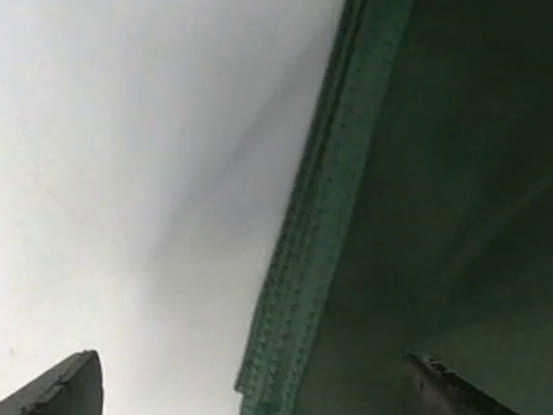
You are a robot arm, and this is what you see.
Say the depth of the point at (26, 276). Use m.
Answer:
Approx. 0.179 meters.
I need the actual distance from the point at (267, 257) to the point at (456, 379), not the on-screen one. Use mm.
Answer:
Approx. 55 millimeters.
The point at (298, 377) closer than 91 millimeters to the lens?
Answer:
Nope.
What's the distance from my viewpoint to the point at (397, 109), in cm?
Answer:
Approx. 14.9 centimeters.
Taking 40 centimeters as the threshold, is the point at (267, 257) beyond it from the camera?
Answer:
Nope.
